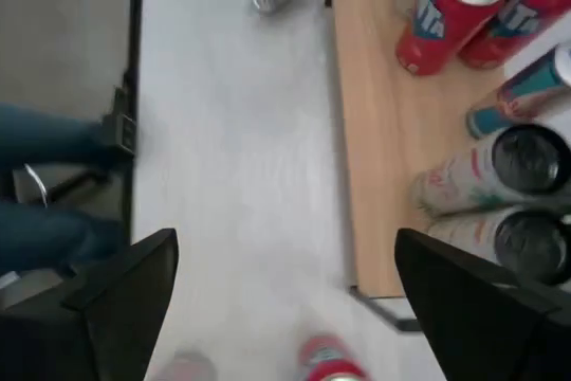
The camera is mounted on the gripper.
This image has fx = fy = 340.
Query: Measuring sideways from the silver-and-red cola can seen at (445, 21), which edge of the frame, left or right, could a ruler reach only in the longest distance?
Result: Left
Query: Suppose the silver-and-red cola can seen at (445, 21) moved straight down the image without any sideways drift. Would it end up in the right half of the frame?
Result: Yes
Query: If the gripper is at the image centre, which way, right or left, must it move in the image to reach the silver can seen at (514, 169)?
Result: Right
